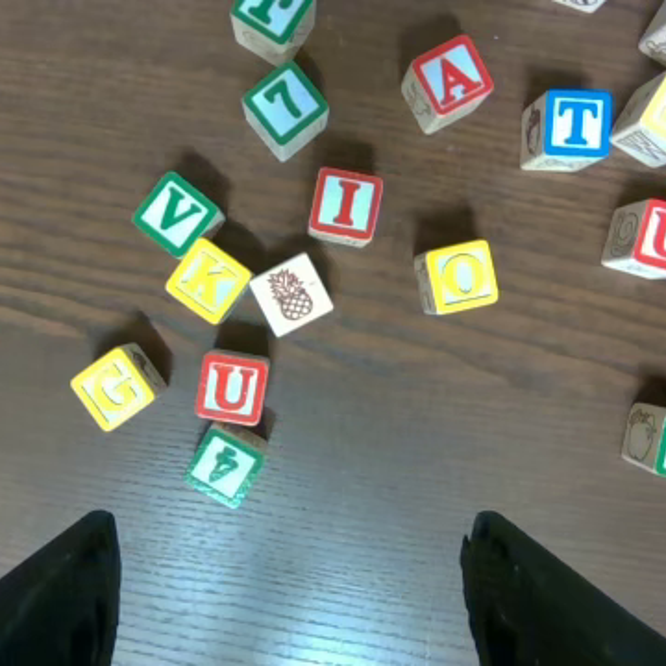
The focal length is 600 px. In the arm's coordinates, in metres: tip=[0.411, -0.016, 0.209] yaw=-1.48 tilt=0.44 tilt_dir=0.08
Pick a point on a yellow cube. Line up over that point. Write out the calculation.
Yellow cube: at (117, 385)
Going straight down, the gripper lands at: (282, 391)
Error right in the picture ≈ -0.078 m
Error up in the picture ≈ 0.005 m
Picture right, in the arm's axes = (cos(yaw), sin(yaw)) = (cos(-1.48), sin(-1.48)) = (0.091, -0.996)
Picture up, in the arm's axes = (-sin(yaw), cos(yaw)) = (0.996, 0.091)
Move = error right × picture right + error up × picture up = -0.078 × (0.091, -0.996) + 0.005 × (0.996, 0.091) = (-0.002, 0.078) m
Goal = tip + move = (0.411, -0.016) + (-0.002, 0.078) = (0.409, 0.062) m
Distance to move = √((-0.002)² + 0.078²) = 0.078 m
Lined up before the move (within 0.02 m)? 0.078 ≥ 0.02, so no
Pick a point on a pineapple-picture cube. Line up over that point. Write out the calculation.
Pineapple-picture cube: at (289, 289)
Going straight down, the gripper lands at: (282, 391)
Error right in the picture ≈ 0.003 m
Error up in the picture ≈ 0.051 m
Picture right, in the arm's axes = (cos(yaw), sin(yaw)) = (cos(-1.48), sin(-1.48)) = (0.091, -0.996)
Picture up, in the arm's axes = (-sin(yaw), cos(yaw)) = (0.996, 0.091)
Move = error right × picture right + error up × picture up = 0.003 × (0.091, -0.996) + 0.051 × (0.996, 0.091) = (0.051, 0.002) m
Goal = tip + move = (0.411, -0.016) + (0.051, 0.002) = (0.462, -0.014) m
Distance to move = √(0.051² + 0.002²) = 0.051 m
Lined up before the move (within 0.02 m)? 0.051 ≥ 0.02, so no
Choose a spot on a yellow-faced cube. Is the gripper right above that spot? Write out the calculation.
Yellow-faced cube: at (211, 278)
Going straight down, the gripper lands at: (282, 391)
Error right in the picture ≈ -0.033 m
Error up in the picture ≈ 0.055 m
Picture right, in the arm's axes = (cos(yaw), sin(yaw)) = (cos(-1.48), sin(-1.48)) = (0.091, -0.996)
Picture up, in the arm's axes = (-sin(yaw), cos(yaw)) = (0.996, 0.091)
Move = error right × picture right + error up × picture up = -0.033 × (0.091, -0.996) + 0.055 × (0.996, 0.091) = (0.052, 0.038) m
Goal = tip + move = (0.411, -0.016) + (0.052, 0.038) = (0.463, 0.022) m
Distance to move = √(0.052² + 0.038²) = 0.064 m
Lined up (within 0.02 m)? 0.064 ≥ 0.02, so no
